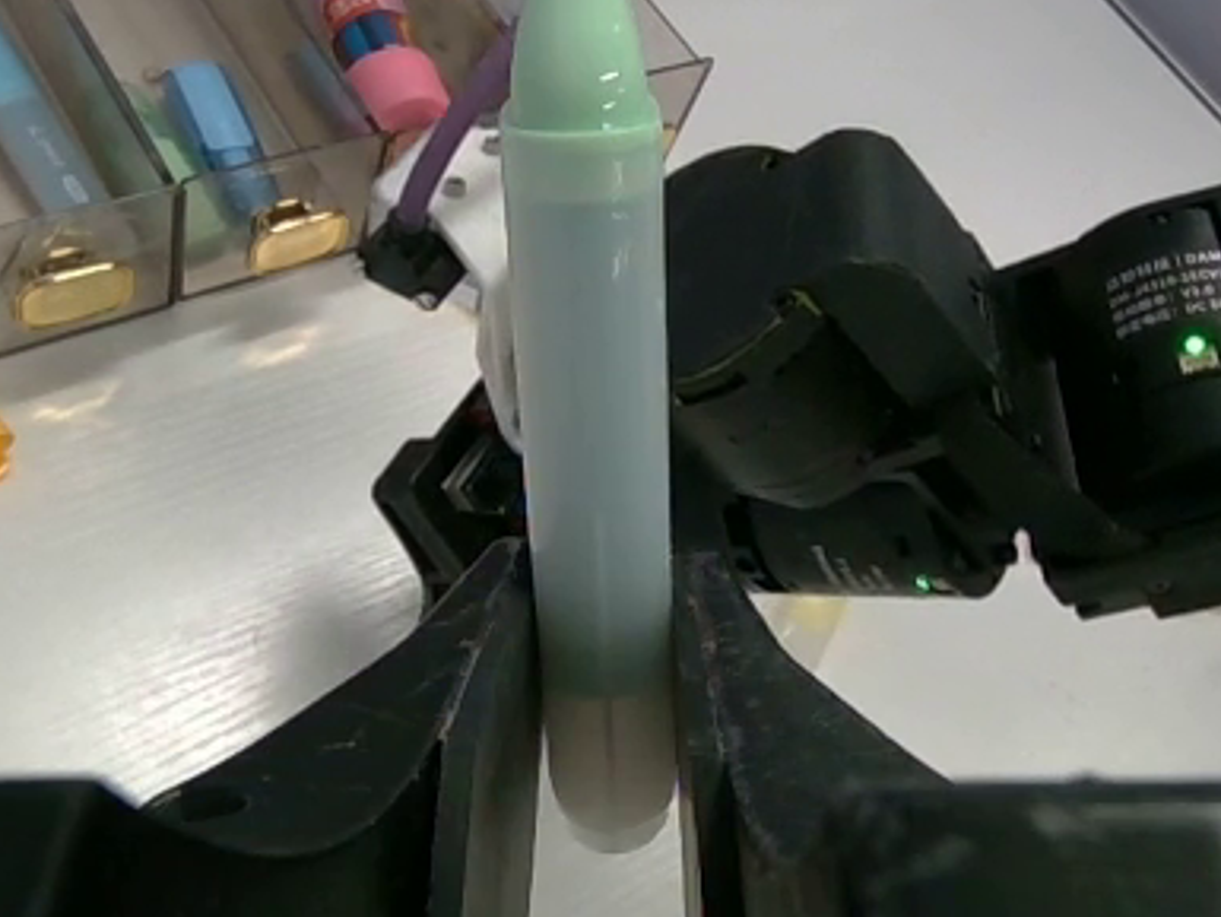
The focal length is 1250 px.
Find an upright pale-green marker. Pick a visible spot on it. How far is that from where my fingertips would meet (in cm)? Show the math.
Where the fingertips would meet: at (610, 576), depth ≈ 14.9 cm
Upright pale-green marker: at (591, 268), depth ≈ 10.4 cm
Forward = object depth - fingertip depth = 10.4 - 14.9 = -4.5 cm
Right of the fingertips ≈ 0.0 cm
Down from the fingertips ≈ -3.1 cm
Total distance = √(forward² + right² + down²) = √((-4.5)² + 0.0² + (-3.1)²) = 5.5 cm
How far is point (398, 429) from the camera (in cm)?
45.8
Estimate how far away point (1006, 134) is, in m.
0.69
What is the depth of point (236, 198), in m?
0.42
